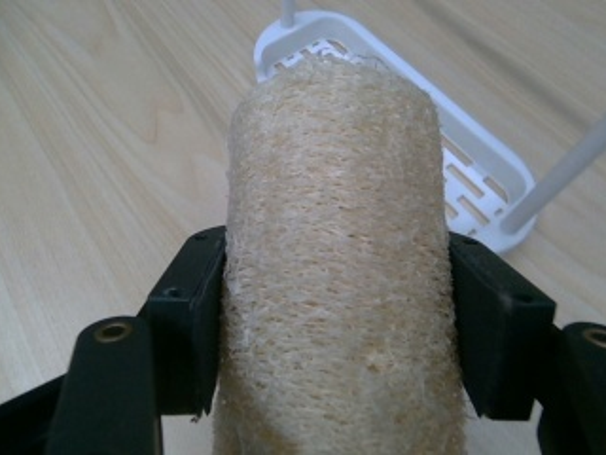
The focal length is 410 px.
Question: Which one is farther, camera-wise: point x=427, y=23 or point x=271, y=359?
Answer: Point x=427, y=23

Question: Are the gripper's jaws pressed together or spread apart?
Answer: The jaws are spread apart, with an object between them.

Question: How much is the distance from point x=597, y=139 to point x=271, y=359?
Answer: About 118 mm

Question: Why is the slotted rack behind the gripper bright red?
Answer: The slotted rack is actually white, not red.

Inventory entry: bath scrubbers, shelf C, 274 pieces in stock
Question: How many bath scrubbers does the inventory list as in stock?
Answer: 274 pieces

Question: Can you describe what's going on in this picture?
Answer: A black two-jawed gripper is positioned on both sides of a tan, fibrous cylinder that looks like a loofah. Behind it, a white plastic rack with a slotted base sits on a pale surface with a wood-grain pattern.

